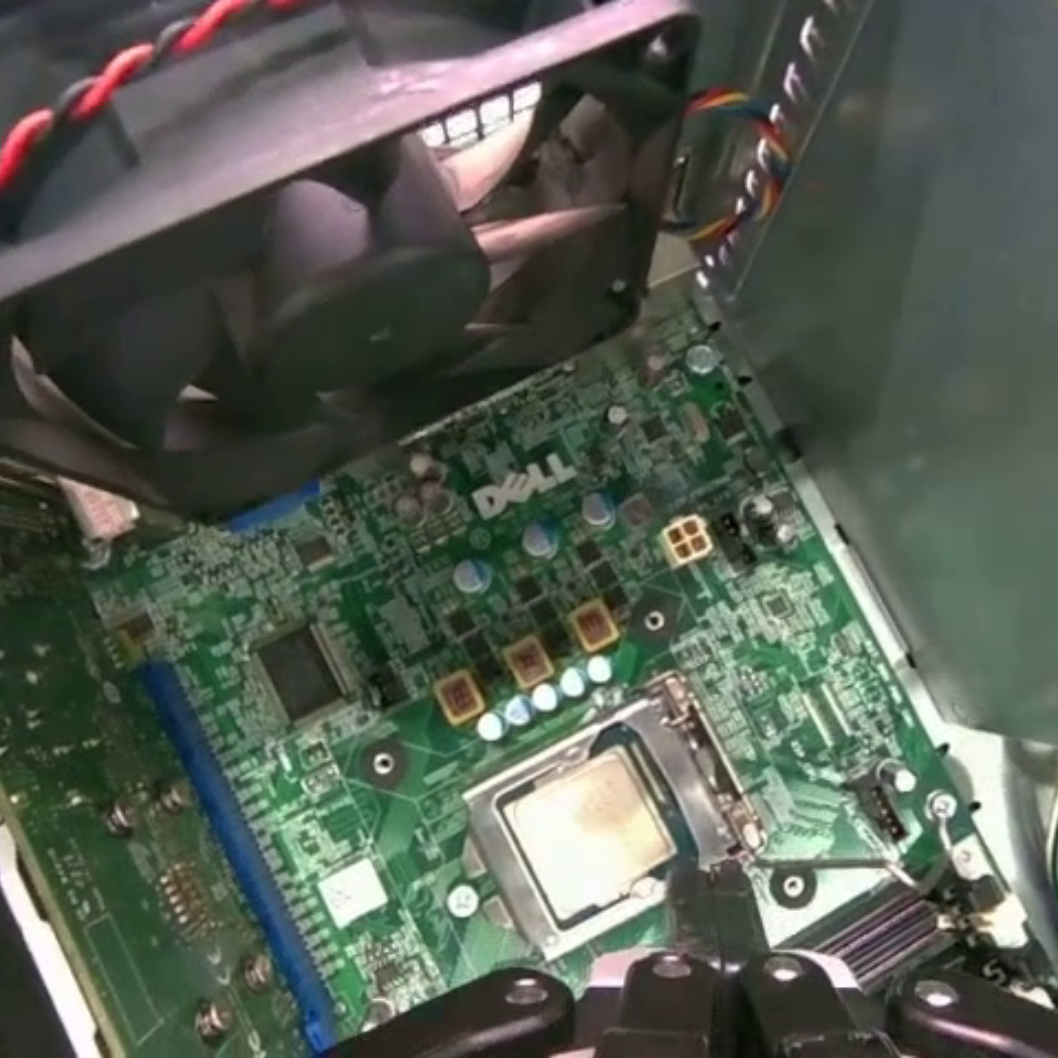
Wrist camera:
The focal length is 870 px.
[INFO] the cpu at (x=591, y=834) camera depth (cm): 21.1
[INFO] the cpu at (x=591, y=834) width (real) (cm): 3.4
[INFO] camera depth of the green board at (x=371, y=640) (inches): 8.6
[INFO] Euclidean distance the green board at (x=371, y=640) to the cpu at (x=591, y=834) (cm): 7.3
